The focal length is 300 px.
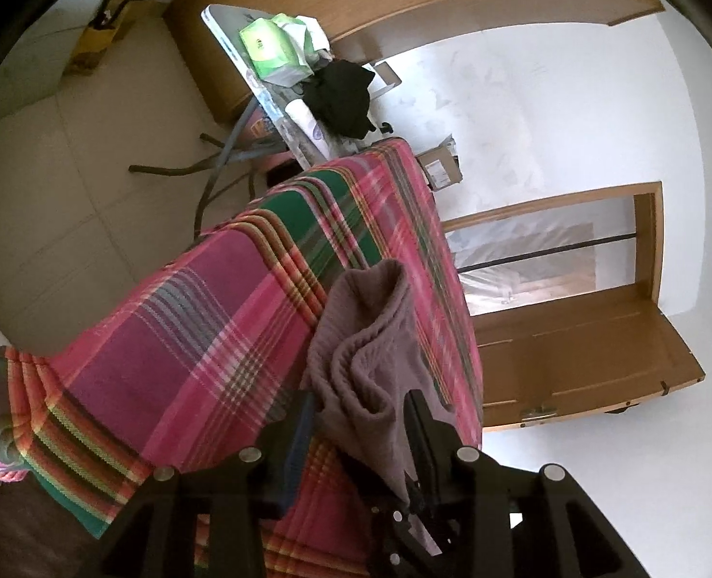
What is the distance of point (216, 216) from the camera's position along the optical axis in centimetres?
93.9

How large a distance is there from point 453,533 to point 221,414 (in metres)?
0.176

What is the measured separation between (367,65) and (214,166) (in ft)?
3.069

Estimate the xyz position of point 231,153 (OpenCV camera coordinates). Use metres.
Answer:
(-0.318, -0.359, 0.663)

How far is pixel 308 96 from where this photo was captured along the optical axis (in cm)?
48.6

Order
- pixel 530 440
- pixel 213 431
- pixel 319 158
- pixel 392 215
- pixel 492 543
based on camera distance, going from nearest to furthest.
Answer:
pixel 492 543 → pixel 213 431 → pixel 392 215 → pixel 319 158 → pixel 530 440

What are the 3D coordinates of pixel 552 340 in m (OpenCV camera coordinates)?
(1.212, 0.290, 1.509)

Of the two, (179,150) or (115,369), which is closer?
(115,369)

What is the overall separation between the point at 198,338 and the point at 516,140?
5.255 ft

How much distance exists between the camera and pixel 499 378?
1.456 metres

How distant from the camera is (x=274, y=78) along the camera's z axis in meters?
0.397

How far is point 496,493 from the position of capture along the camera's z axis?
5.7cm

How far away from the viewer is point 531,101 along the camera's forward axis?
3.464 ft

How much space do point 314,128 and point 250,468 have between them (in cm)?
51.5

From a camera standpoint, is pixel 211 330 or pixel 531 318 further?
pixel 531 318

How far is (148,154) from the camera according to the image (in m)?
0.723

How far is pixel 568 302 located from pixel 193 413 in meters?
2.308

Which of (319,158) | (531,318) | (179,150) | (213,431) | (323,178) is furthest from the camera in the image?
(531,318)

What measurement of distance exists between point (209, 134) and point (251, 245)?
1149mm

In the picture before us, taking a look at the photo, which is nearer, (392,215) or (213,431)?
(213,431)

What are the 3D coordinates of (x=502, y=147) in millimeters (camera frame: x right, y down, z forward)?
(733, -736, 1248)

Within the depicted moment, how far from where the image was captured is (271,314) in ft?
0.497

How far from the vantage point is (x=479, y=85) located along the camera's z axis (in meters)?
1.109
